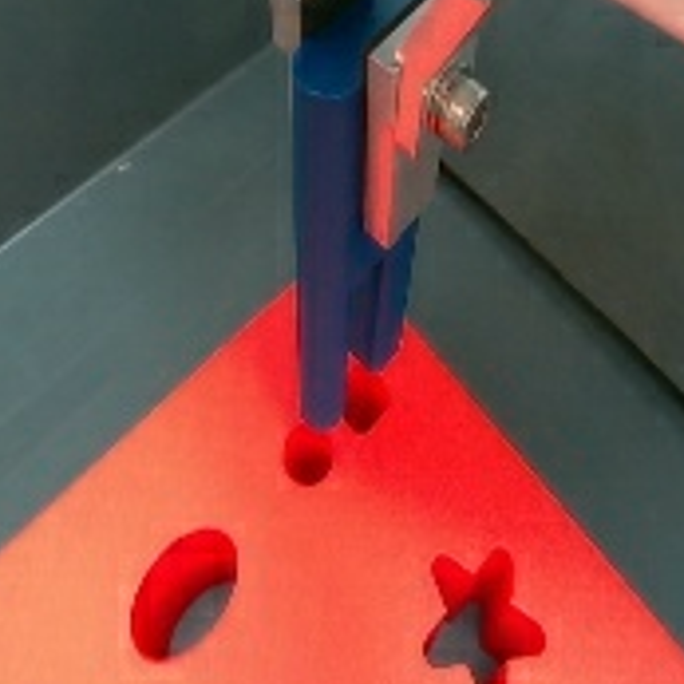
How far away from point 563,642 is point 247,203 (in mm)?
219

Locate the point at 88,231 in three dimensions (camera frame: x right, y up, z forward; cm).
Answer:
(-13.4, 4.4, 32.0)

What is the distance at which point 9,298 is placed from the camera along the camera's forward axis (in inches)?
11.90

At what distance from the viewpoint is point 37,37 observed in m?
0.284

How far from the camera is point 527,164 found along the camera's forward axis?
305 millimetres

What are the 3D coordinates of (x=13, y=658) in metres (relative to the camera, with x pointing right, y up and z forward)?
(-0.101, -0.073, 0.190)

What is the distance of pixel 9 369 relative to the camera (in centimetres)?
28.6

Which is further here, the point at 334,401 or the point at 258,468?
the point at 258,468

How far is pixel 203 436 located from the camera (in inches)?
8.68

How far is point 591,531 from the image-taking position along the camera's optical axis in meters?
0.259

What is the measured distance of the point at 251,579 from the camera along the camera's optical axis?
0.201 meters

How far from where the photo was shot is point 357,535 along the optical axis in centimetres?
20.7

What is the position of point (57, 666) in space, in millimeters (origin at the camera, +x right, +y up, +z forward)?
(-87, -74, 189)

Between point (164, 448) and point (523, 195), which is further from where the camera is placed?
point (523, 195)

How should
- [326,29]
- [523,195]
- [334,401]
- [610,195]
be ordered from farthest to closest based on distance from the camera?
1. [523,195]
2. [610,195]
3. [334,401]
4. [326,29]

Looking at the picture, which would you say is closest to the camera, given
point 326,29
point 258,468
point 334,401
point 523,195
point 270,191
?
point 326,29

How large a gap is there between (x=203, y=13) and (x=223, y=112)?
4.2cm

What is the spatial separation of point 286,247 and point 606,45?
0.168m

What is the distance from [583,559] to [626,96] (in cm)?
16.3

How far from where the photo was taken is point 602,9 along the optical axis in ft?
0.919

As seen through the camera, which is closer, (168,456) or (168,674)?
(168,674)

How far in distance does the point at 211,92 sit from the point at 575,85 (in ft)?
0.668
